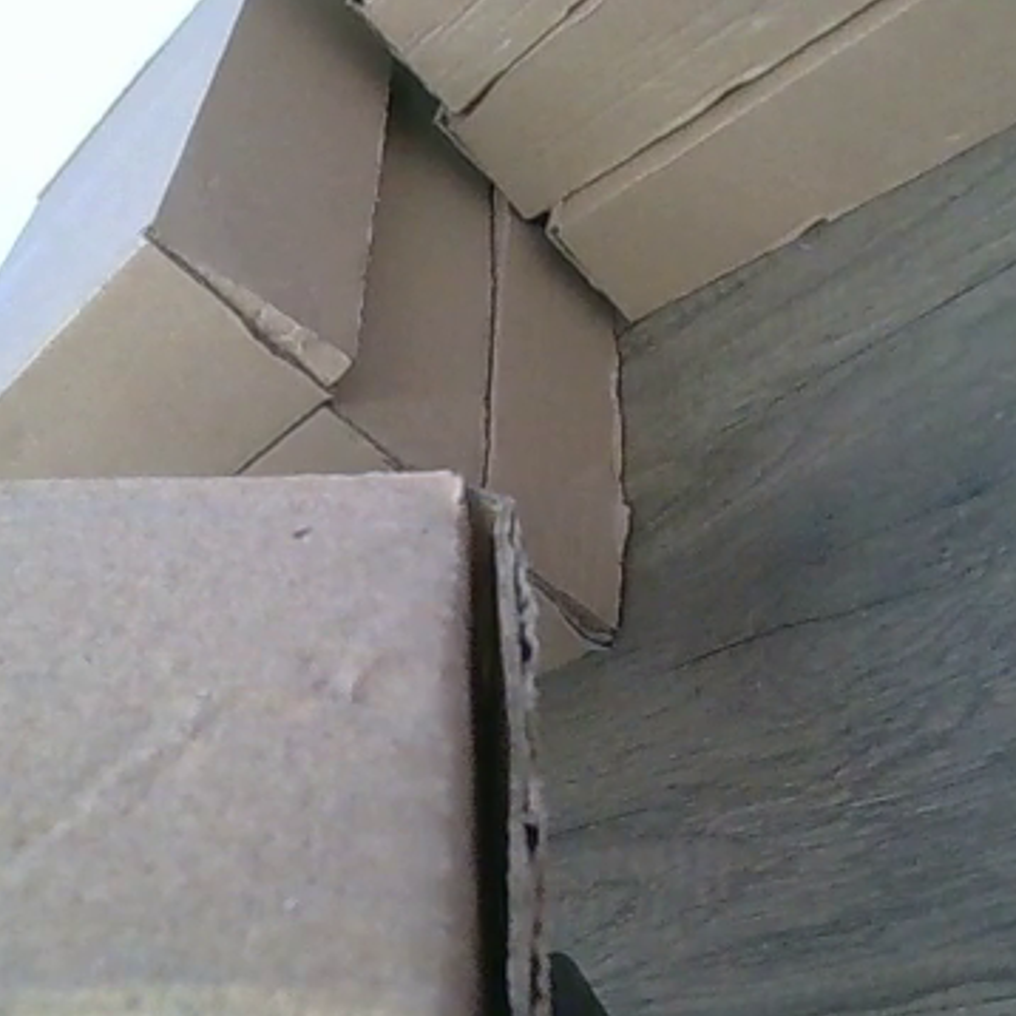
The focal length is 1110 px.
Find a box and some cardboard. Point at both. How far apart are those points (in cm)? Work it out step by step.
Box: at (166, 319), depth: about 27.4 cm
Cardboard: at (991, 35), depth: about 33.0 cm
Gap in the image plane: about 25.5 cm
Depth gap = 33.0 - 27.4 = 5.6 cm
Total distance = sqrt(gap in the image plane^2 + depth gap^2) = sqrt(25.5^2 + 5.6^2) = 26.1 cm
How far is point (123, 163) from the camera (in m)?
0.358
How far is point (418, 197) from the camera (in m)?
0.387
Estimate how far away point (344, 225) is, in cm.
32.7
